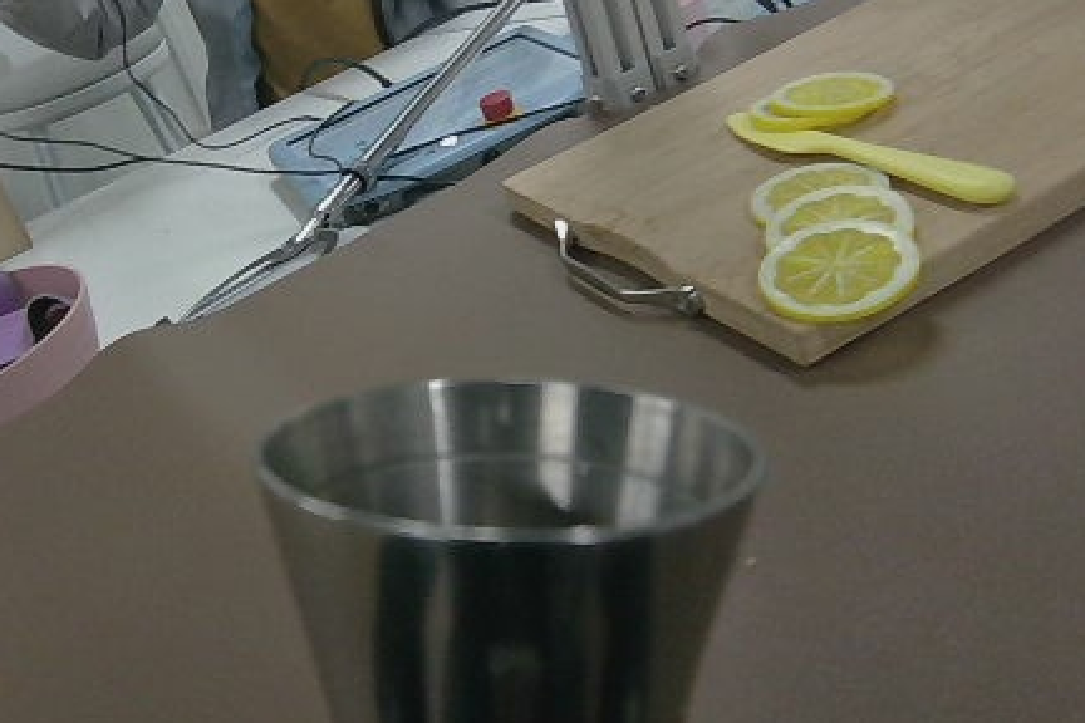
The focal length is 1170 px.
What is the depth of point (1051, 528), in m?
0.335
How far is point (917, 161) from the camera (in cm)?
49.1
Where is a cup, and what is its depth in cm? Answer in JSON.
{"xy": [508, 583], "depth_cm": 11.9}
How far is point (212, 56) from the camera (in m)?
1.552
